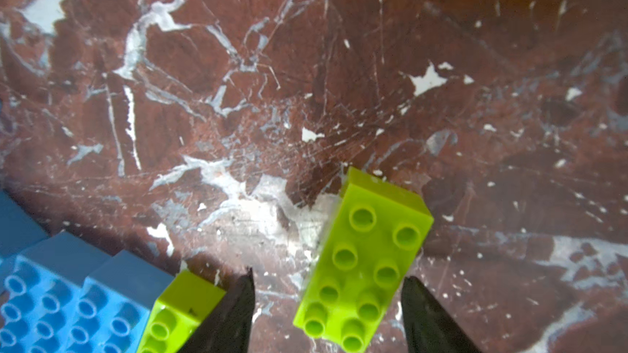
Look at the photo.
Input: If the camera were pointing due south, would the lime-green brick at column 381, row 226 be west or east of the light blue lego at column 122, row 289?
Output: west
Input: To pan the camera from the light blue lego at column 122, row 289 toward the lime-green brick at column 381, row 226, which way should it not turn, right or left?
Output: left
